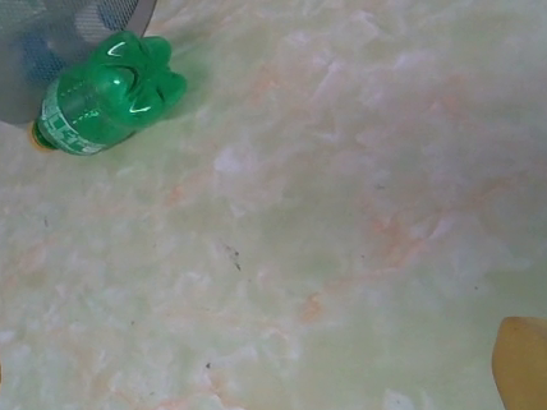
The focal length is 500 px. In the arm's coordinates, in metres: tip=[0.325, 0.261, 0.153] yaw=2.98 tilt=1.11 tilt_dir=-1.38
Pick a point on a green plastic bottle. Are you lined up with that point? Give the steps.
Green plastic bottle: pixel (105, 98)
Where the gripper would land if it went straight down: (448, 405)
Error right in the picture ~ -0.151 m
Error up in the picture ~ 0.178 m
Picture right, in the arm's axes = (cos(yaw), sin(yaw)) = (cos(2.98), sin(2.98)) = (-0.987, 0.161)
Picture up, in the arm's axes = (-sin(yaw), cos(yaw)) = (-0.161, -0.987)
Move = error right * picture right + error up * picture up = -0.151 * (-0.987, 0.161) + 0.178 * (-0.161, -0.987) = (0.120, -0.200) m
Goal = tip + move = (0.325, 0.261) + (0.120, -0.200) = (0.445, 0.061) m
Distance to move = sqrt(0.120**2 + (-0.200)**2) = 0.233 m
Lined up (within 0.02 m)? 0.233 >= 0.02, so no
